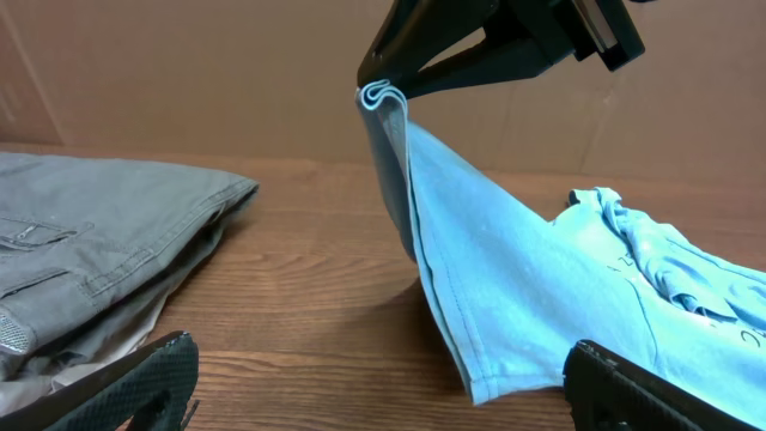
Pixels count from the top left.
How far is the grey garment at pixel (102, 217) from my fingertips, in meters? 0.311m.
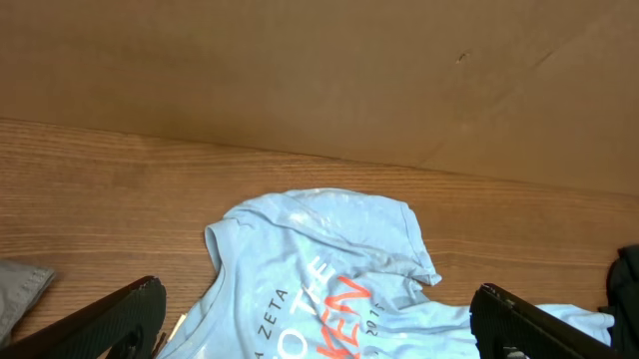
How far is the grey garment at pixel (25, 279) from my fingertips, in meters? 0.320m.
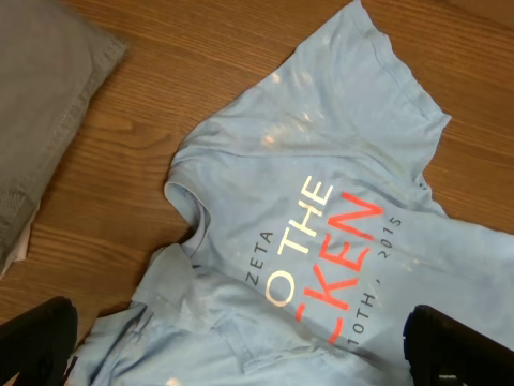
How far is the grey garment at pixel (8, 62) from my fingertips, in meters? 0.287m.
